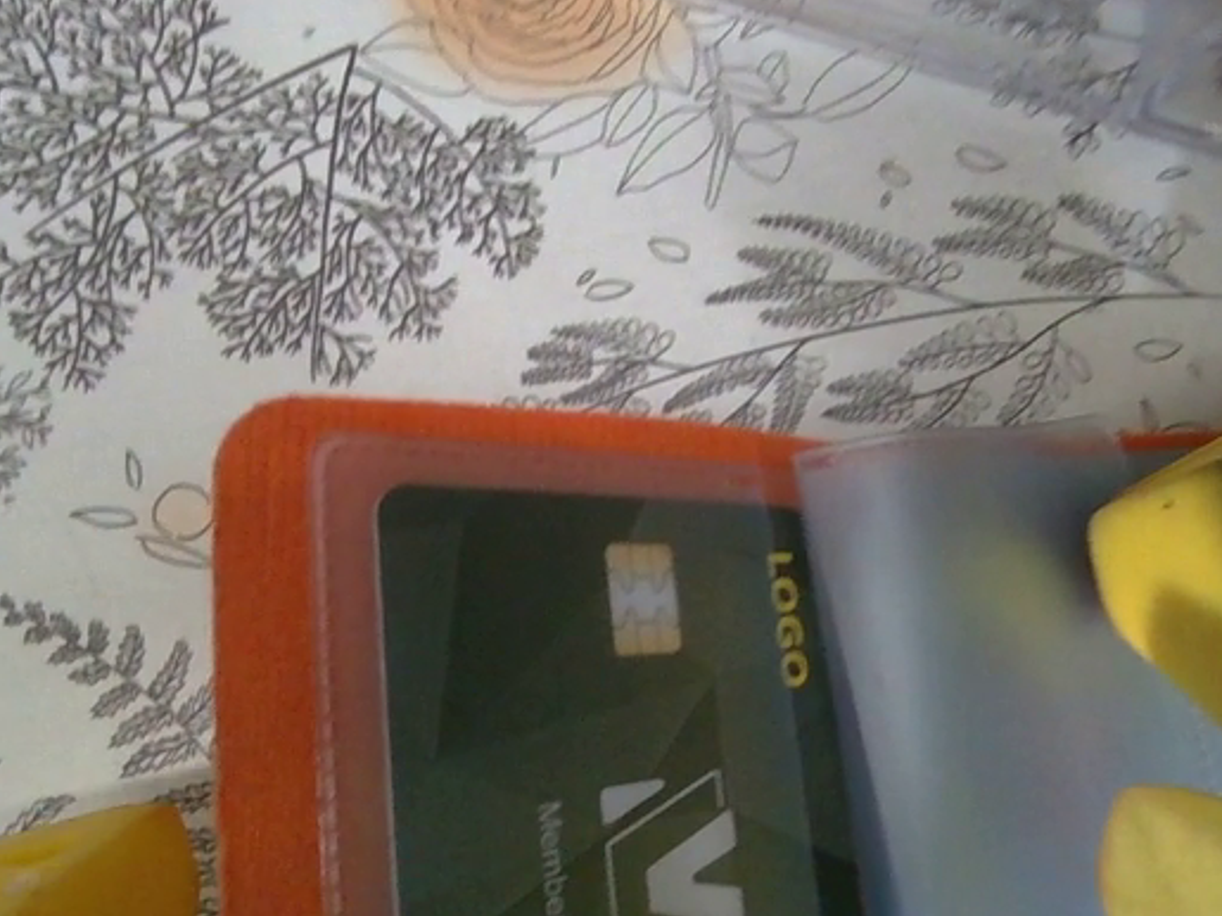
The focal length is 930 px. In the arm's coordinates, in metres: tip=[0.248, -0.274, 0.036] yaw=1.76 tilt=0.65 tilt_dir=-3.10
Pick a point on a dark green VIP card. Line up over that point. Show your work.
Dark green VIP card: pixel (551, 812)
Where the gripper would land: (638, 833)
Offset right in the image: about -0.009 m
Offset up in the image: about 0.003 m
Image right, in the arm's axes = (cos(yaw), sin(yaw)) = (cos(1.76), sin(1.76)) = (-0.188, 0.982)
Image up, in the arm's axes = (-sin(yaw), cos(yaw)) = (-0.982, -0.188)
Move = offset right * image right + offset up * image up = -0.009 * (-0.188, 0.982) + 0.003 * (-0.982, -0.188) = (-0.001, -0.009) m
New position = tip + move = (0.248, -0.274) + (-0.001, -0.009) = (0.247, -0.283) m
Length of the move = sqrt((-0.001)^2 + (-0.009)^2) = 0.009 m
Lined up before moving (within 0.02 m)? 0.009 < 0.02, so yes
